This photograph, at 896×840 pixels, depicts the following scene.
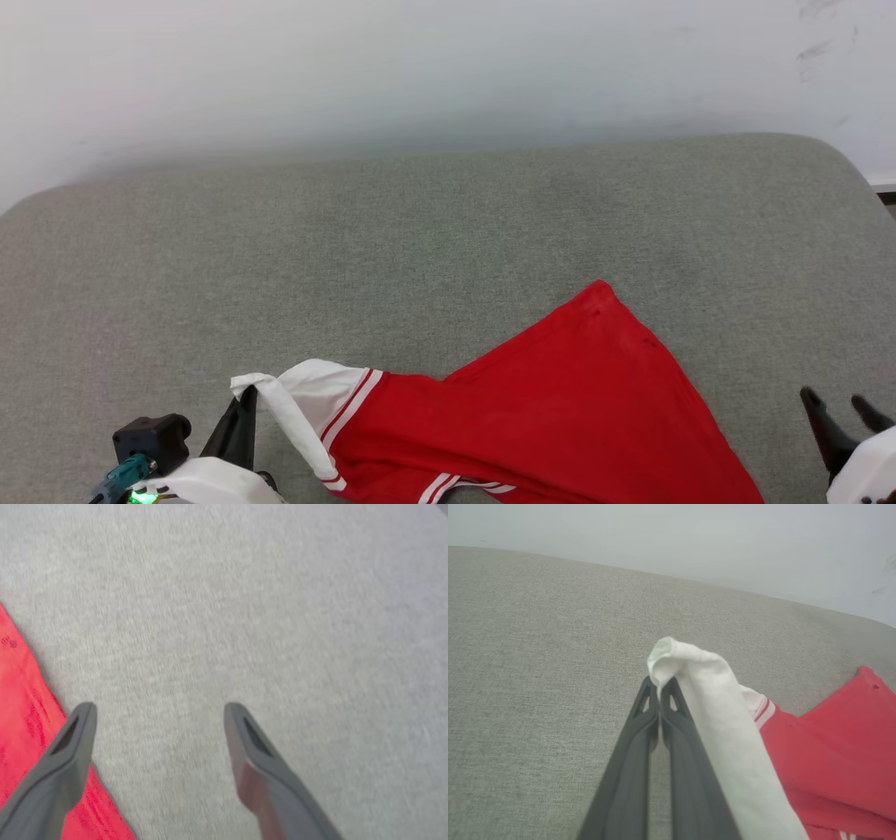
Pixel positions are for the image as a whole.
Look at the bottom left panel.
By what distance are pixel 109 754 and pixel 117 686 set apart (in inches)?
1.73

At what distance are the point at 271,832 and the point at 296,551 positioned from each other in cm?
21.7

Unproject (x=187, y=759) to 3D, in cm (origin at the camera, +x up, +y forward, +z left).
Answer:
(-5.0, 18.3, 2.1)

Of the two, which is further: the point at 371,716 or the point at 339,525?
the point at 339,525

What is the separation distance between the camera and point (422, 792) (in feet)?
0.60

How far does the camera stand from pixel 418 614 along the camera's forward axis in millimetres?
229

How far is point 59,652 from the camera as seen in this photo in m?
0.20

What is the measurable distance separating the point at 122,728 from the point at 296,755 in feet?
0.33

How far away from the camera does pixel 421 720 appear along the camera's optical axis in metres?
0.20

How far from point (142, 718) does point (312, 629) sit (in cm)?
12.1

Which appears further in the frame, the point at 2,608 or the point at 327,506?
the point at 327,506

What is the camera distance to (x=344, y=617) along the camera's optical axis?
0.23 meters

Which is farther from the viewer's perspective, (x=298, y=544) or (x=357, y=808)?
(x=298, y=544)

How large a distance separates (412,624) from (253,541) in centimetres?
11.8

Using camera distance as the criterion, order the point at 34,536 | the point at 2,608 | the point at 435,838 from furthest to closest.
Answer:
the point at 34,536 > the point at 2,608 > the point at 435,838

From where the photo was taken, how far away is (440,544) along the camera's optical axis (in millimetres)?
255

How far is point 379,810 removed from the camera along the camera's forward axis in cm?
17.9

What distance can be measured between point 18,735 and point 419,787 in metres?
0.23

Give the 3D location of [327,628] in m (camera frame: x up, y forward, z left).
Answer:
(0.027, 0.222, -0.063)

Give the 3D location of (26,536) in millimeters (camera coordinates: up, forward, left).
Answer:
(121, 258, 170)

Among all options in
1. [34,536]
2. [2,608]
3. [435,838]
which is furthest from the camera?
[34,536]

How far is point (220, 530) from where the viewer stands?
0.26 metres

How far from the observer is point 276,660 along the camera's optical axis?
0.21 m
